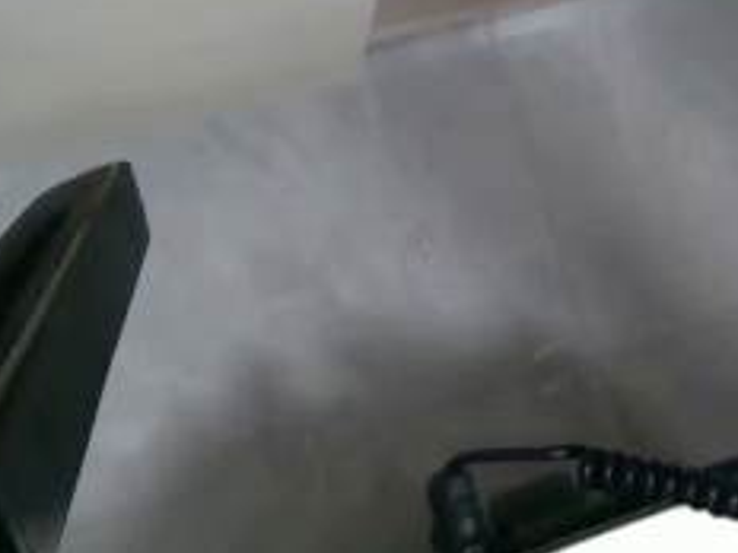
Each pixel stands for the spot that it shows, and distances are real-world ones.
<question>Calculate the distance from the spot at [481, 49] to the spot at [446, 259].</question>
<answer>0.156 m.</answer>
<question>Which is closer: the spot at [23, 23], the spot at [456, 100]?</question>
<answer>The spot at [23, 23].</answer>
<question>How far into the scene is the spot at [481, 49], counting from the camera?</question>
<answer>0.748 m.</answer>
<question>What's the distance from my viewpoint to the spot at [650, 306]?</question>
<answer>0.752 m.</answer>
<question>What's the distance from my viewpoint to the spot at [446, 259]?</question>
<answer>0.736 m.</answer>
